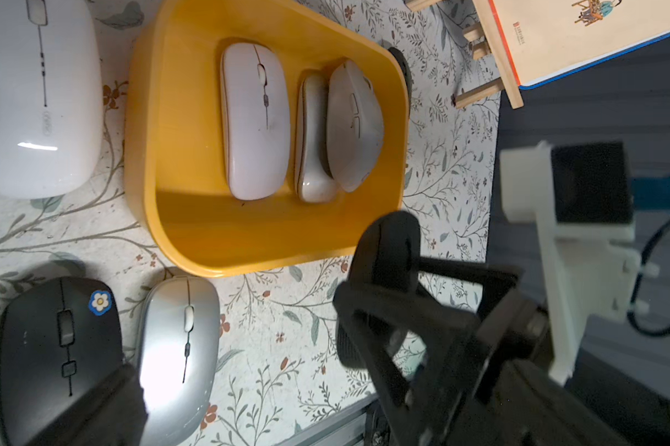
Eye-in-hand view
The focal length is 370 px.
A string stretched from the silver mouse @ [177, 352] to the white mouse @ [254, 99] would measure 0.163 m.
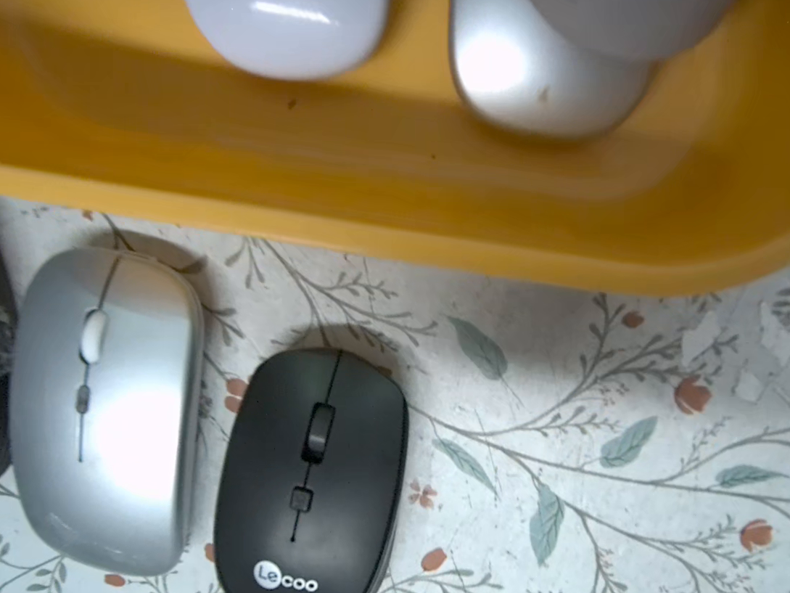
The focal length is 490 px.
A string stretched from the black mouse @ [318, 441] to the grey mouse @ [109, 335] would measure 0.071 m.
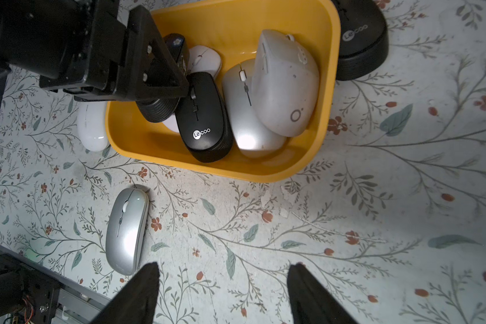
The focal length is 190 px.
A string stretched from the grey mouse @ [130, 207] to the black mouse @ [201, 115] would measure 0.159 m.
